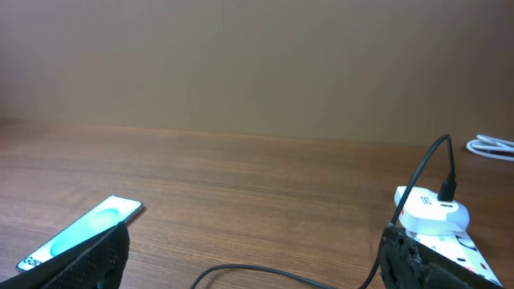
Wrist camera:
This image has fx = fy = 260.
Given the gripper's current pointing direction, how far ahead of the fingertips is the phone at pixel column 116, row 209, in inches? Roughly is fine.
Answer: Estimated 9 in.
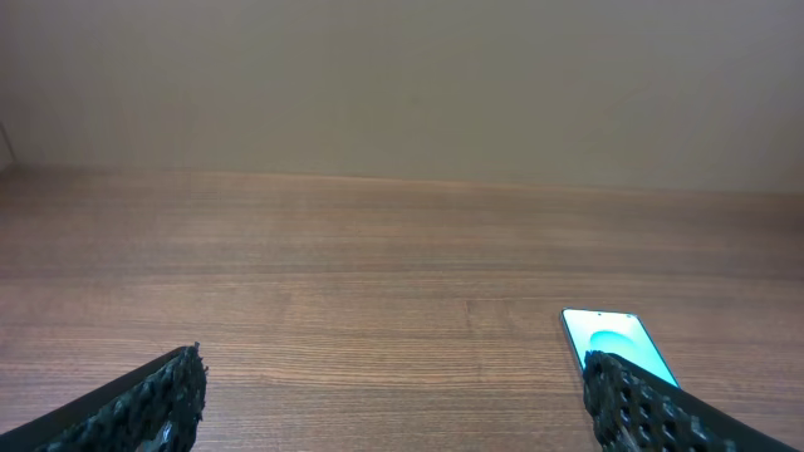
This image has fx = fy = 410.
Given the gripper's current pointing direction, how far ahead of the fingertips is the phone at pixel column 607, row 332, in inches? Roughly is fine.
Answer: Estimated 8 in.
